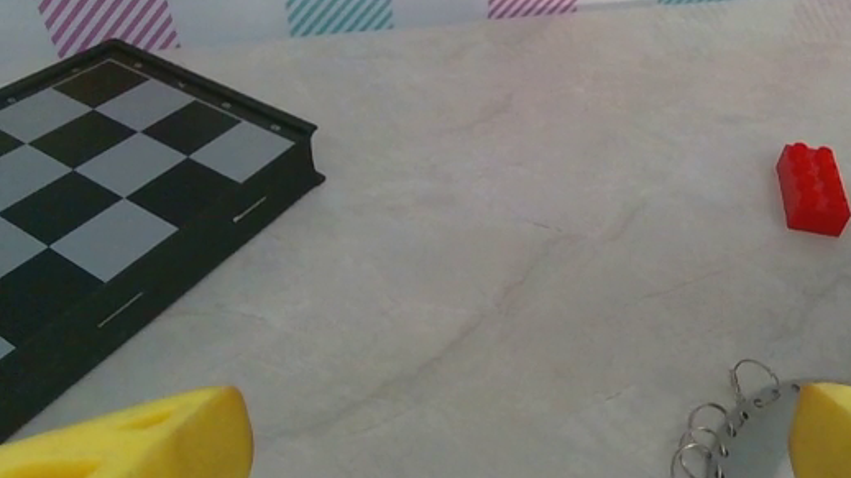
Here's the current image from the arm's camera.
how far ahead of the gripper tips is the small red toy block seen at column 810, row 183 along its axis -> 0.290 meters
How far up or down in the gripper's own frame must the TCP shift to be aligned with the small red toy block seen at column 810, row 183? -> down 0.106 meters
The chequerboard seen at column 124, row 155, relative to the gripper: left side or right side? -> left
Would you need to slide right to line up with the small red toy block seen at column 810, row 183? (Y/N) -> Y
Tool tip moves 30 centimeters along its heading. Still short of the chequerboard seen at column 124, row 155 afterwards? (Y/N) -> N
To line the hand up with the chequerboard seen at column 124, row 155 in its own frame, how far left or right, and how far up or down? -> left 0.213 meters, down 0.069 meters
